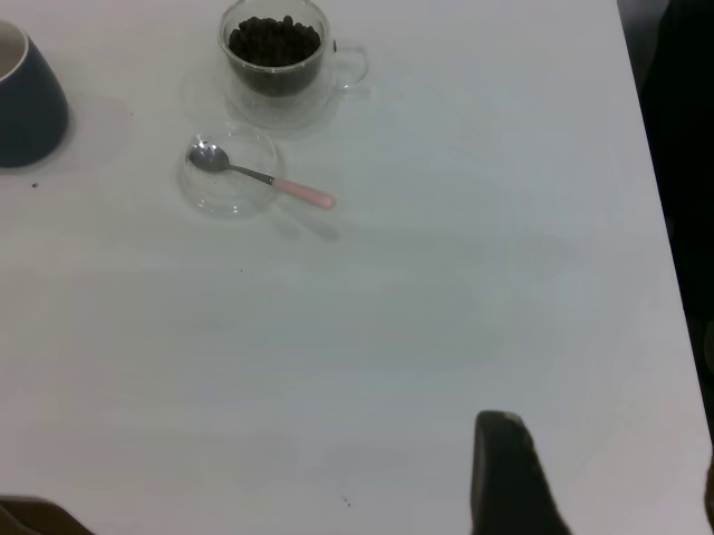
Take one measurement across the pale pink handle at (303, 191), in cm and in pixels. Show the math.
Physical size ~ 5.5 cm
Edges: (273, 179), (334, 204)
Size in pixels = sqrt((334 - 273)**2 + (204 - 179)**2) = 66 px
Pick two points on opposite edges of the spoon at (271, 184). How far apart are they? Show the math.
Physical size ~ 12.6 cm
Edges: (190, 149), (327, 209)
Size in pixels = sqrt((327 - 190)**2 + (209 - 149)**2) = 150 px
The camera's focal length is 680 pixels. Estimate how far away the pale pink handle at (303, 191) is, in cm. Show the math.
Depth = focal length * physical size / size in pixels = 680 * 5.5 / 66 = 56.7 cm
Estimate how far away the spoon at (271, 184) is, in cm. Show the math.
Depth = focal length * physical size / size in pixels = 680 * 12.6 / 150 = 57.1 cm
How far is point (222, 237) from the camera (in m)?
0.526
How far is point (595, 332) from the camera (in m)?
0.503
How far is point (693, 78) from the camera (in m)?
0.849
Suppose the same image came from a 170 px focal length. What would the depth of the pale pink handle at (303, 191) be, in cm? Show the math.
Depth = focal length * physical size / size in pixels = 170 * 5.5 / 66 = 14.2 cm
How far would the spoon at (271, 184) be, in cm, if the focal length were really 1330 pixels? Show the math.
Depth = focal length * physical size / size in pixels = 1330 * 12.6 / 150 = 111.7 cm
